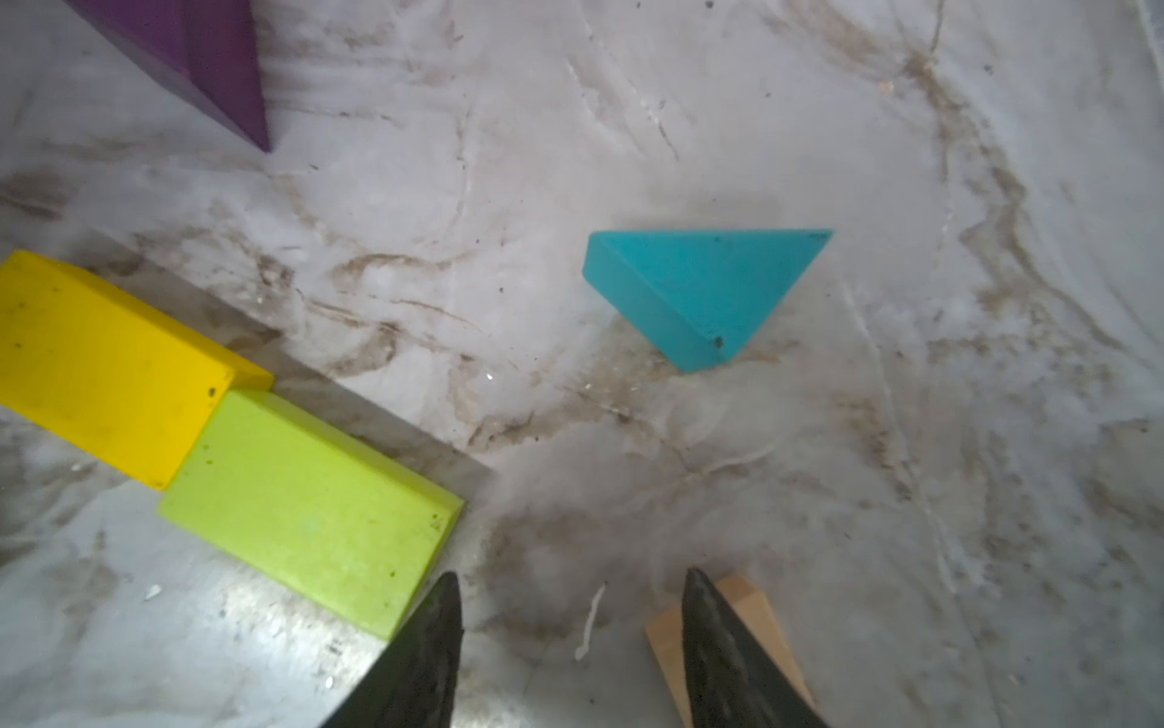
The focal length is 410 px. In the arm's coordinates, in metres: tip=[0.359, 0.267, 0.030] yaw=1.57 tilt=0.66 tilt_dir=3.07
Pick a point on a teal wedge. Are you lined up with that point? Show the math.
Teal wedge: at (700, 290)
Spot straight below the gripper: (573, 576)
Offset right in the image ≈ 0.027 m
Offset up in the image ≈ 0.064 m
Image right, in the arm's axes = (cos(yaw), sin(yaw)) = (cos(1.57), sin(1.57)) = (0.001, 1.000)
Image up, in the arm's axes = (-sin(yaw), cos(yaw)) = (-1.000, 0.001)
Move = offset right * image right + offset up * image up = 0.027 * (0.001, 1.000) + 0.064 * (-1.000, 0.001) = (-0.064, 0.027) m
Goal = tip + move = (0.359, 0.267) + (-0.064, 0.027) = (0.295, 0.294) m
Distance to move = sqrt((-0.064)^2 + 0.027^2) = 0.069 m
Lined up (within 0.02 m)? 0.069 >= 0.02, so no
